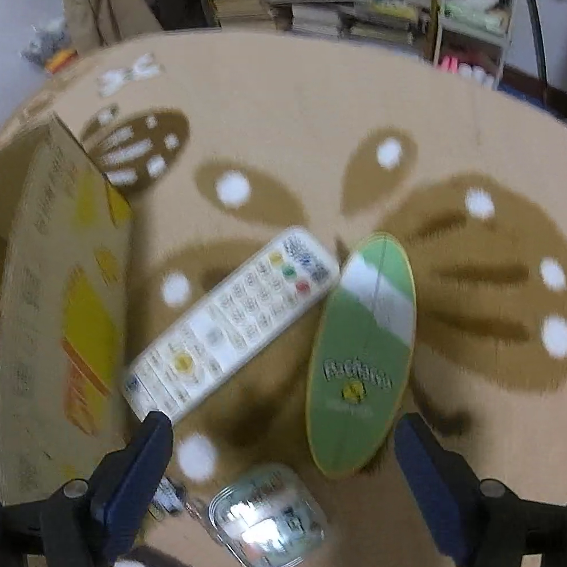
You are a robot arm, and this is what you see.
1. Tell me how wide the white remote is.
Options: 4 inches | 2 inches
2 inches
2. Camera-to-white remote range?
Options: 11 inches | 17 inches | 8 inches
8 inches
